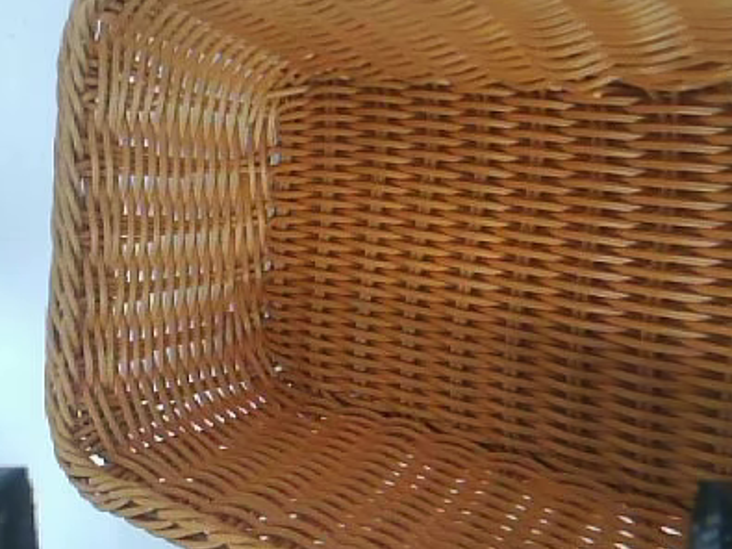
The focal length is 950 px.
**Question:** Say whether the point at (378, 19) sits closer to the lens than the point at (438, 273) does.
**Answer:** yep

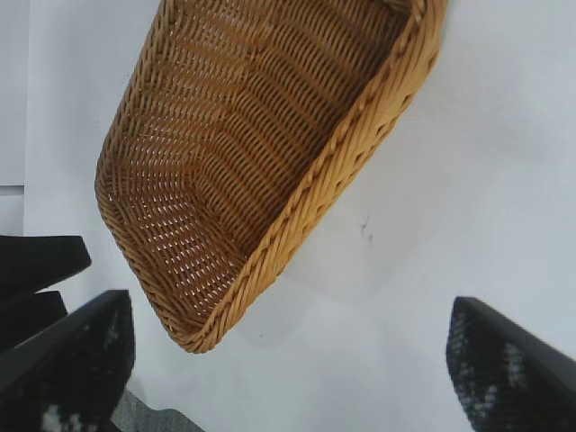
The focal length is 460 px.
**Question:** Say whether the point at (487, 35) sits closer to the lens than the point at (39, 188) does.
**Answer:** yep

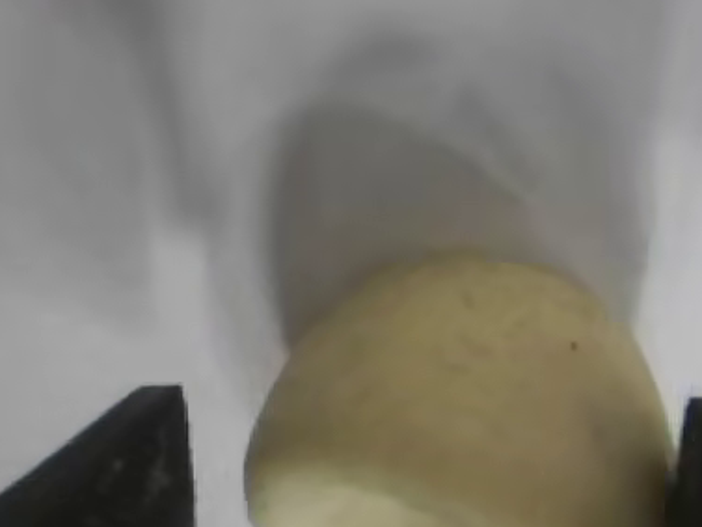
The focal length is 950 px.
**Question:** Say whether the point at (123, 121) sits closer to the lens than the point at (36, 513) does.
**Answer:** nope

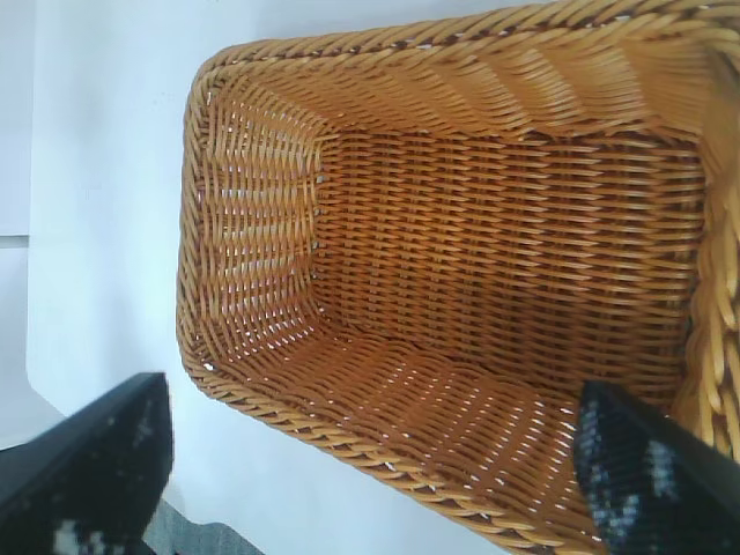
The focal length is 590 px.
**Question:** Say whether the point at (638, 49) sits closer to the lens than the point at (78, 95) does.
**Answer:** yep

